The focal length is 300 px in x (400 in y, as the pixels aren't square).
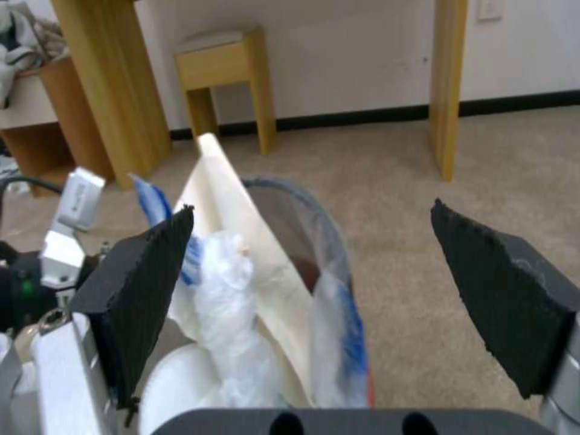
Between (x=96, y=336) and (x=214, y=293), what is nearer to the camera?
(x=96, y=336)

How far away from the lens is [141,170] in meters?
1.473

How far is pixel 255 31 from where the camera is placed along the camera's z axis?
4.370 feet

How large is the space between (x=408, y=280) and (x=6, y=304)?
69.2 cm

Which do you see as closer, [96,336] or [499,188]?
[96,336]

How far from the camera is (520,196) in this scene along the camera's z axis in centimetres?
84.5

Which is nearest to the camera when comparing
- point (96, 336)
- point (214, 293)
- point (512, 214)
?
point (96, 336)

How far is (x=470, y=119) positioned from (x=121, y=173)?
5.221 ft

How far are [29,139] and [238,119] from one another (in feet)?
3.285

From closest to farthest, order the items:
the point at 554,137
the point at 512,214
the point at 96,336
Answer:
the point at 96,336, the point at 512,214, the point at 554,137

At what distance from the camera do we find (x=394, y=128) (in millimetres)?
1335

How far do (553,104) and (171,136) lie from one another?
1902mm

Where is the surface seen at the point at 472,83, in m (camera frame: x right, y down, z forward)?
(0.781, -0.435, 1.259)

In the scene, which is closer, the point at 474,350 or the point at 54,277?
the point at 54,277

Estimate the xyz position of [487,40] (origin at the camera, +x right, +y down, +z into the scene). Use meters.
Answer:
(0.803, -0.543, 1.191)

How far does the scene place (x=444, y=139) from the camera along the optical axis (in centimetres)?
95.5

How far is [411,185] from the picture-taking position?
0.989m

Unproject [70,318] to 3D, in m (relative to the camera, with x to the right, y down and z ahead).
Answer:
(-0.050, 0.017, 0.067)

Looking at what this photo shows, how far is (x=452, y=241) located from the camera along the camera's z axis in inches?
4.22

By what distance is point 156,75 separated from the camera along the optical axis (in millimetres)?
1685

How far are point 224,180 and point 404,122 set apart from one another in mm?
1285

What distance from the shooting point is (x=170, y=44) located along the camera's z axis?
1.592 metres

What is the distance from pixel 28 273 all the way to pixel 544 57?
1.614m
